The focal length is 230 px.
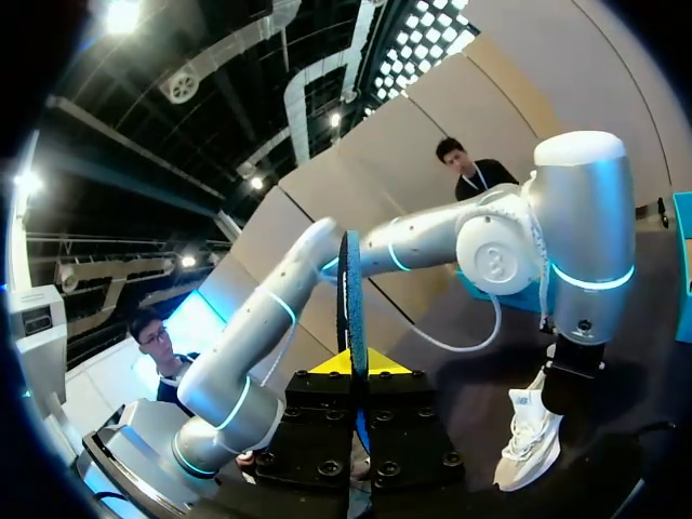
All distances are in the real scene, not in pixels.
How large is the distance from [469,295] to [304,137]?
584.7 cm

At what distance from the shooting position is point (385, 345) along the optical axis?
1848 mm

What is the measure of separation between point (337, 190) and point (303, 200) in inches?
11.50

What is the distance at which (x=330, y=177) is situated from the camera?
1715 mm

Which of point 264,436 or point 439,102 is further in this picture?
point 439,102

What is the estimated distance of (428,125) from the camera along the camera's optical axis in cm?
169.9

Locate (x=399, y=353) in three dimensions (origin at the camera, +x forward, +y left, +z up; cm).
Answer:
(91.1, -16.2, -37.0)

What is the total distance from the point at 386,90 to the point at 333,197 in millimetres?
4668

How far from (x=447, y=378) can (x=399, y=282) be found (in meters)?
1.25

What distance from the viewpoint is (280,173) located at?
18.616 ft

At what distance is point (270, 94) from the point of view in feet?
11.64

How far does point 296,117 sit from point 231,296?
4.91 metres

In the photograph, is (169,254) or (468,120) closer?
(468,120)

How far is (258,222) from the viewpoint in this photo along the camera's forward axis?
5.455 ft

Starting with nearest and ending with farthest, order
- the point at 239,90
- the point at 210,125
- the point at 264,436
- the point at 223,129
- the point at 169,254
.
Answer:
the point at 264,436 < the point at 239,90 < the point at 210,125 < the point at 223,129 < the point at 169,254

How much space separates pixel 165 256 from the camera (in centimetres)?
474.3

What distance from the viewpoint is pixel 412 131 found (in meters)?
1.72

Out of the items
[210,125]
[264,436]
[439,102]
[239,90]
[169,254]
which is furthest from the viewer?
[169,254]

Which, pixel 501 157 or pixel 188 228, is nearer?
pixel 501 157

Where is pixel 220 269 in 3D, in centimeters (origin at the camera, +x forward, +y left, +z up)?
(176.1, 126.7, -3.4)

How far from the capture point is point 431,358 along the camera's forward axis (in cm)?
73.6

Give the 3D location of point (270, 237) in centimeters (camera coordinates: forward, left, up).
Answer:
(169.4, 71.6, 22.7)

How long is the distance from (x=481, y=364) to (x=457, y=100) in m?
2.11
